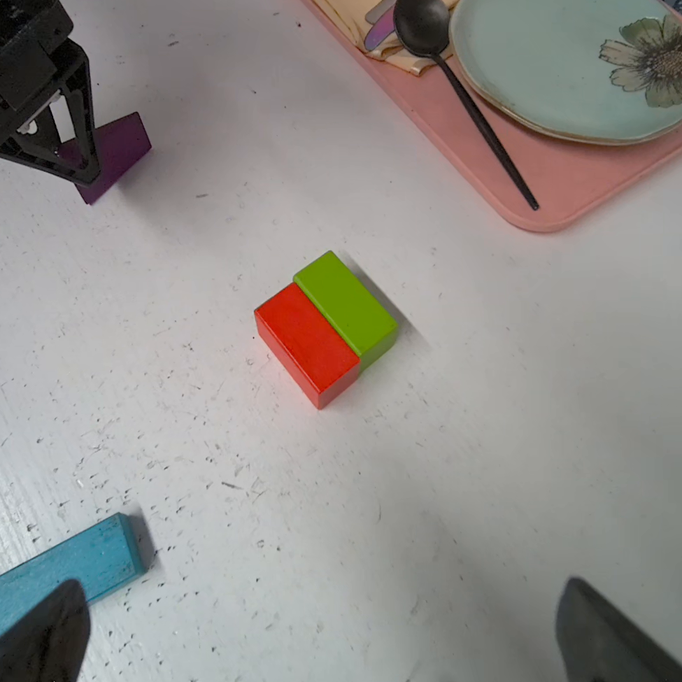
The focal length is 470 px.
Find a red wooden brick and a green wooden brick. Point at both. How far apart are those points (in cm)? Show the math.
Red wooden brick: at (310, 350), depth: about 25.4 cm
Green wooden brick: at (366, 327), depth: about 26.0 cm
Offset in the image plane: about 3.3 cm
Depth offset = 26.0 - 25.4 = 0.6 cm
Straight-line distance = sqrt(offset in the image plane^2 + depth offset^2) = sqrt(3.3^2 + 0.6^2) = 3.4 cm
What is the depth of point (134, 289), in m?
0.300
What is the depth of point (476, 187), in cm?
33.6
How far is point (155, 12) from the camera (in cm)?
41.5
